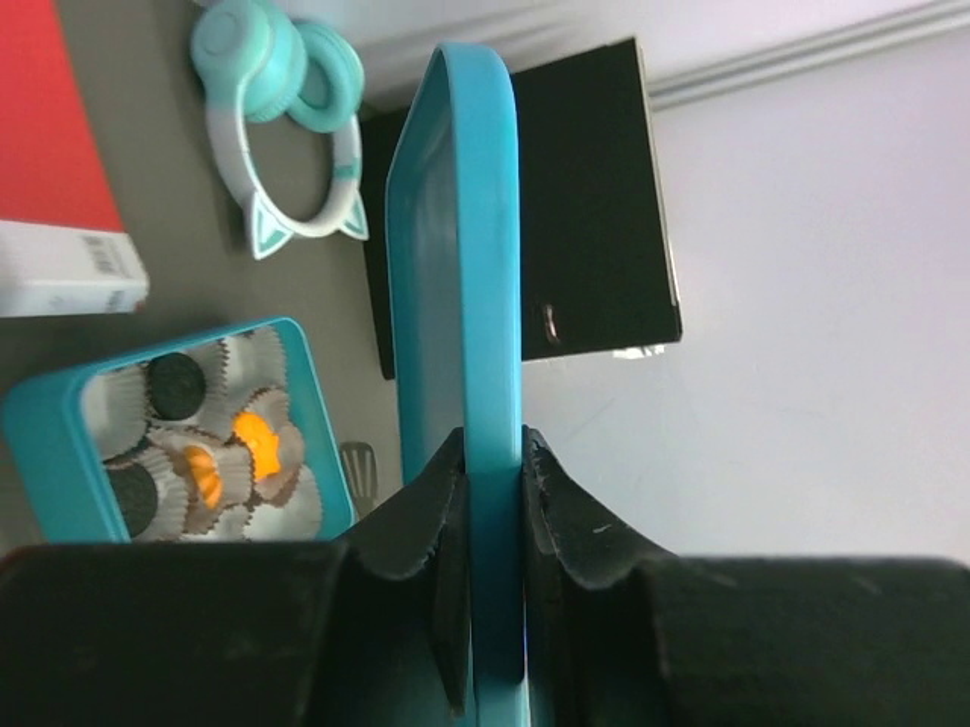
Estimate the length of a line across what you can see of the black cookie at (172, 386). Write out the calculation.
Real size ≈ 4.0 cm
Edge pixels: (147, 386), (205, 386)
Size in pixels = 205 − 147 = 58 px
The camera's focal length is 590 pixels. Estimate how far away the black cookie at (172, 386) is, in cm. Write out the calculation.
Depth = focal length × real size ÷ size in pixels = 590 × 4.0 ÷ 58 = 40.7 cm
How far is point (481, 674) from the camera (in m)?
0.11
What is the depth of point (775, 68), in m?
0.72
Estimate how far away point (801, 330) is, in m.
0.76
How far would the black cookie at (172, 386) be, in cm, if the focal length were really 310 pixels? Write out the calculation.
Depth = focal length × real size ÷ size in pixels = 310 × 4.0 ÷ 58 = 21.4 cm
